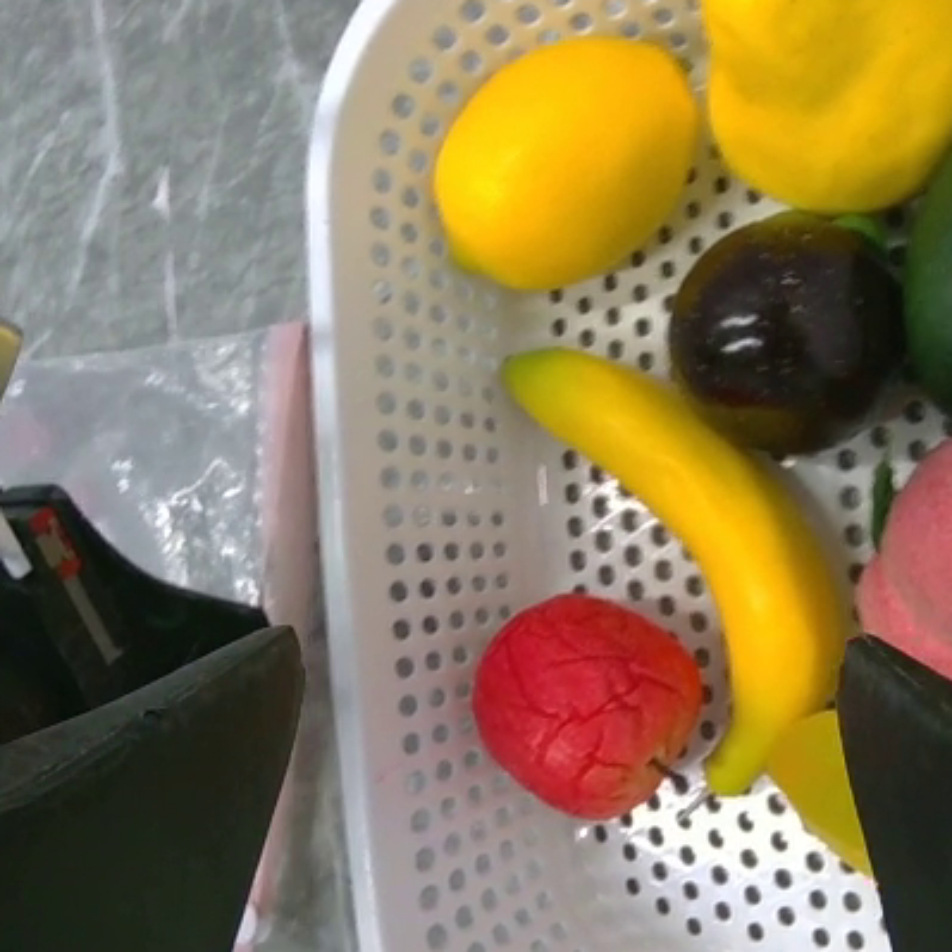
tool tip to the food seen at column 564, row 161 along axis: 179 millimeters.
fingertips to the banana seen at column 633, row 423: 147 millimeters.
